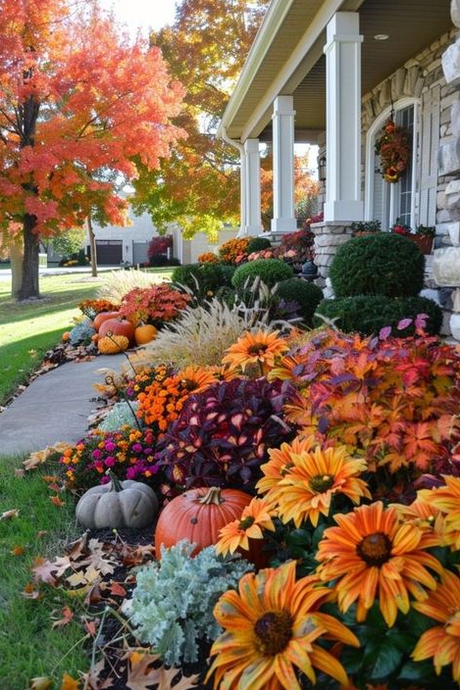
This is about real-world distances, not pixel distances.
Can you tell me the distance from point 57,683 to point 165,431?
1.78 metres

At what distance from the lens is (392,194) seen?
10.4m

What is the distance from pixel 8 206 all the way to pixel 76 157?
5.98 ft

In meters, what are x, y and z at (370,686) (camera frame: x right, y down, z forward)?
(0.31, 0.76, 1.43)

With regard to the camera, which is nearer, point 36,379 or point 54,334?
point 36,379

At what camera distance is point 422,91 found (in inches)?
349

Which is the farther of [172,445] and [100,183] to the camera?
[100,183]

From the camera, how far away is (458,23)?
319cm

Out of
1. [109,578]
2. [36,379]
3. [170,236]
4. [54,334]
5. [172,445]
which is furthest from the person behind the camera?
[170,236]

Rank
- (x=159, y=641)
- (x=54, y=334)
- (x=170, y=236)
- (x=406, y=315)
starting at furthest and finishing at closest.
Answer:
(x=170, y=236) → (x=54, y=334) → (x=406, y=315) → (x=159, y=641)

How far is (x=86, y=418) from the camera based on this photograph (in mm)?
4705

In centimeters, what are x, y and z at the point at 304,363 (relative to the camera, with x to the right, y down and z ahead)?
(30, 7, 263)

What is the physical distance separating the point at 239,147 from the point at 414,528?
1465 centimetres

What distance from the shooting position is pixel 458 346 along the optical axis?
2.76 metres

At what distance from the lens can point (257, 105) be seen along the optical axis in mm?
12778

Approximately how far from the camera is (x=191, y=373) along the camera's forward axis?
147 inches

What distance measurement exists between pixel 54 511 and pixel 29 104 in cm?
1353

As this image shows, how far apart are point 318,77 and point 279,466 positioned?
31.4 ft

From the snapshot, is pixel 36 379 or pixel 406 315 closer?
pixel 406 315

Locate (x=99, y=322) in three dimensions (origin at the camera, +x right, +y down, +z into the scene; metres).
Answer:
(-1.60, -0.27, 7.88)

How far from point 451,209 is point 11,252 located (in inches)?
622

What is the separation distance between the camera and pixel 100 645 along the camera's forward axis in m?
2.05

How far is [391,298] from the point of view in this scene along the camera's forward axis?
5482 mm
